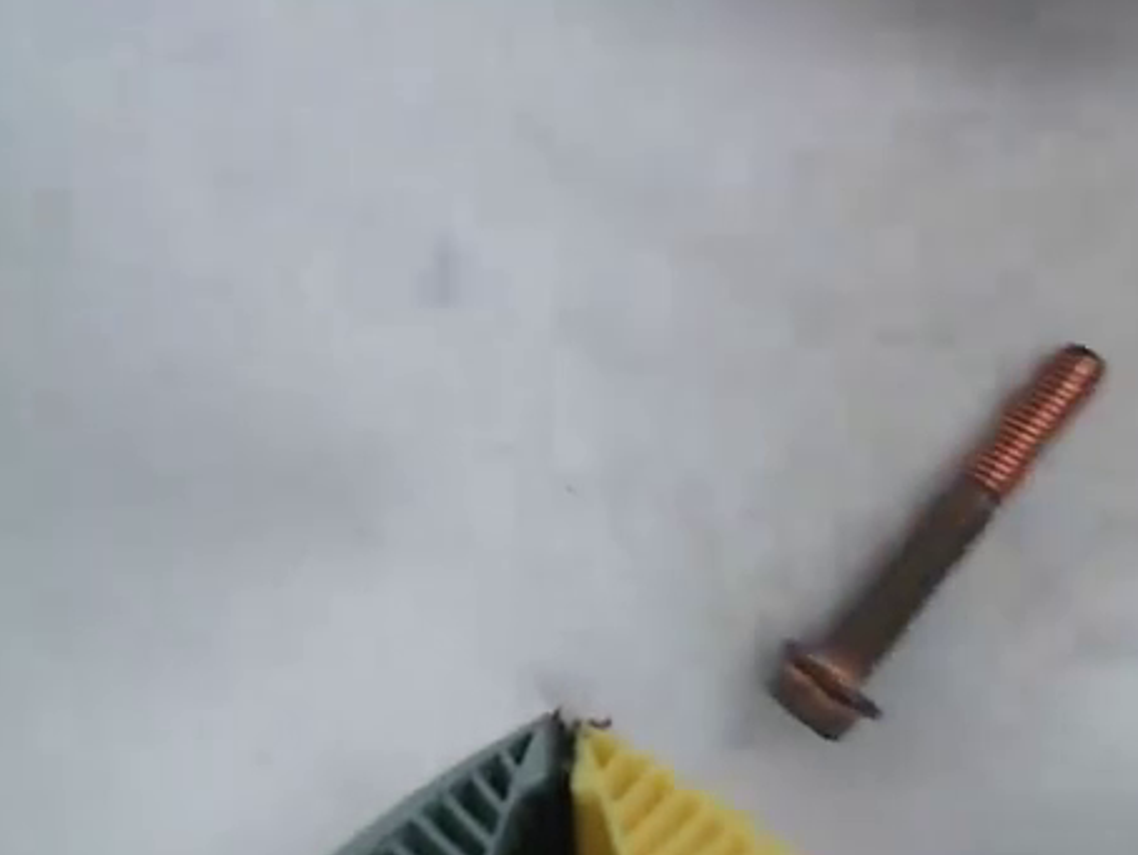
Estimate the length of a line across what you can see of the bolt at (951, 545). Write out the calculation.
Real size ≈ 7.7 cm
Edges: (796, 719), (1102, 377)
Size in the image = sqrt((1102 - 796)^2 + (719 - 377)^2) = 459 px
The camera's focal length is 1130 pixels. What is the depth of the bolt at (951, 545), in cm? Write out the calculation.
Distance from the camera = focal length * real size / size in the image = 1130 * 7.7 / 459 = 19.0 cm
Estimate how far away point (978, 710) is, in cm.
20.1
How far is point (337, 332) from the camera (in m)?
0.187
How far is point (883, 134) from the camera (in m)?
0.188
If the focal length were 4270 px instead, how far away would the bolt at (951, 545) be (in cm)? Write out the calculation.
Distance from the camera = focal length * real size / size in the image = 4270 * 7.7 / 459 = 71.6 cm
